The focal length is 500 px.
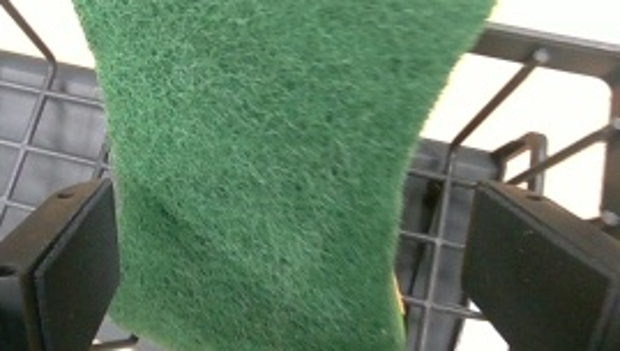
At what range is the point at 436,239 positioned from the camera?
0.172 metres

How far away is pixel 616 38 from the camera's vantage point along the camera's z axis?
0.234 m

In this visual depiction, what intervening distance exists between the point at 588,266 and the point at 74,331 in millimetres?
74

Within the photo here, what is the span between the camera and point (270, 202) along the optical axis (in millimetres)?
112

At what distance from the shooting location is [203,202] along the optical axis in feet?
0.370

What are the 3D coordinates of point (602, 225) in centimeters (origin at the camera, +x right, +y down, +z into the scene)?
(5.9, 1.0, 10.9)

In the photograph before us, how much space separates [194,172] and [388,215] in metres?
0.044

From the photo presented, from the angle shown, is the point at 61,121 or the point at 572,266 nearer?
the point at 572,266

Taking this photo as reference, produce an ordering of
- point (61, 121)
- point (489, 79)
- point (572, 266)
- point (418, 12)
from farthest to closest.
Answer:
point (489, 79) > point (61, 121) > point (418, 12) > point (572, 266)

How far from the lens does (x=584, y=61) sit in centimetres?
11.6

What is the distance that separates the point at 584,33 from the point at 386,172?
171 mm

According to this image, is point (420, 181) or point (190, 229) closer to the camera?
point (190, 229)

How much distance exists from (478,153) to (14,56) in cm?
16.8

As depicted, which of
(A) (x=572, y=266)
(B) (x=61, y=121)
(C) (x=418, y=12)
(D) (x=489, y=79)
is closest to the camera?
(A) (x=572, y=266)

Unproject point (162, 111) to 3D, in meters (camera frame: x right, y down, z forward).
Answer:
(-0.033, -0.014, 0.110)

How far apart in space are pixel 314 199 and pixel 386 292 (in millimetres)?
27

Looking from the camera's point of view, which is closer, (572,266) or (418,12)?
(572,266)

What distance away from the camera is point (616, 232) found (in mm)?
107

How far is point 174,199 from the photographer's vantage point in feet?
0.373

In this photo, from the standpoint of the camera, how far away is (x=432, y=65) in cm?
10.6

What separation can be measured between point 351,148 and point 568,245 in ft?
0.152

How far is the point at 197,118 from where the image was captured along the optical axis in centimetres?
10.9

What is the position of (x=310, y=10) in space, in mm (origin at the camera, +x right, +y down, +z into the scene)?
(0, -34, 106)
